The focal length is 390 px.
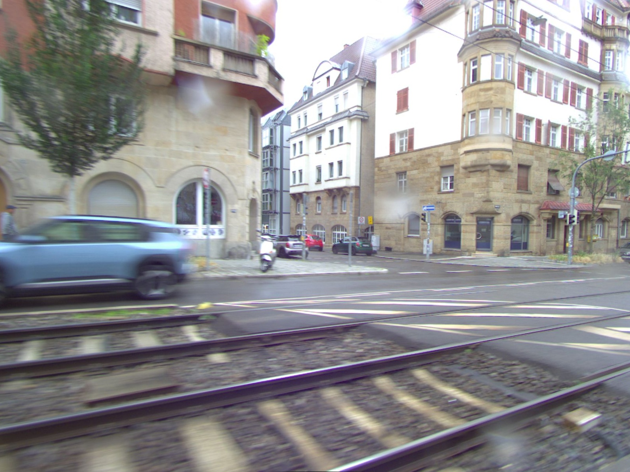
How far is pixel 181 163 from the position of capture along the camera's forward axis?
1508cm

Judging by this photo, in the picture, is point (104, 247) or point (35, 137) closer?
point (104, 247)

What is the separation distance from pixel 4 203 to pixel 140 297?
288 inches

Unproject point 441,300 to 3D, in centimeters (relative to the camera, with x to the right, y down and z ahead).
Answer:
(259, 127, 786)

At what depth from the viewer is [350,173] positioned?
1472 inches

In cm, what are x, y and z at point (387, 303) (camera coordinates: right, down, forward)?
(138, 122, 734)

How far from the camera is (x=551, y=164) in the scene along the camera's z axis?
1112 inches

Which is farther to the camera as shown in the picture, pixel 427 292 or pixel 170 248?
pixel 427 292

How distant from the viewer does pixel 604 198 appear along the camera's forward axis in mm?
31359

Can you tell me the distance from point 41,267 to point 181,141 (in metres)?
9.24

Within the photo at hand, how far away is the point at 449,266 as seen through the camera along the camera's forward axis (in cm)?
1684

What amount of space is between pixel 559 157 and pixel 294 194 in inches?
1144

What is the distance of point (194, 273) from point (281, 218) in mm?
43965

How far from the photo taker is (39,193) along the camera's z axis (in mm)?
12854

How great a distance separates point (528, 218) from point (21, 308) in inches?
1145

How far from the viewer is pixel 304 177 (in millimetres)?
44604

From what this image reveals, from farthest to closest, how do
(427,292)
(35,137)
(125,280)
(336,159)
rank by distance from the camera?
(336,159), (35,137), (427,292), (125,280)

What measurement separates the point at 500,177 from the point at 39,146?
2450 cm

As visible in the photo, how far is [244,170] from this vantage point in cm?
1645

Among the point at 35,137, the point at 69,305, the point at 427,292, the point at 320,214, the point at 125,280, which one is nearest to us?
the point at 69,305

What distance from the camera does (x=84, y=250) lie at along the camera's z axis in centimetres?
701

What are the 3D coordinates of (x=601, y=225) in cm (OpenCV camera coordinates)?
(2459, -84, 3291)

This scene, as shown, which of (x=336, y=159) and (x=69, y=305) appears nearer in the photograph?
(x=69, y=305)
